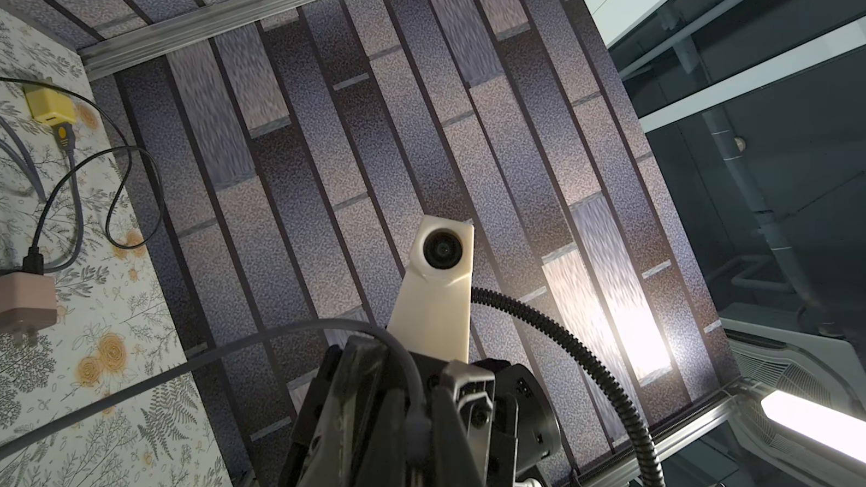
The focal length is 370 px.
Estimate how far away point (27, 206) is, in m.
0.397
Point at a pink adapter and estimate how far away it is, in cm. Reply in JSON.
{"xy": [22, 302], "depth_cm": 32.6}
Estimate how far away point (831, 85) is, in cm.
185.5
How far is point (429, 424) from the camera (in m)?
0.082
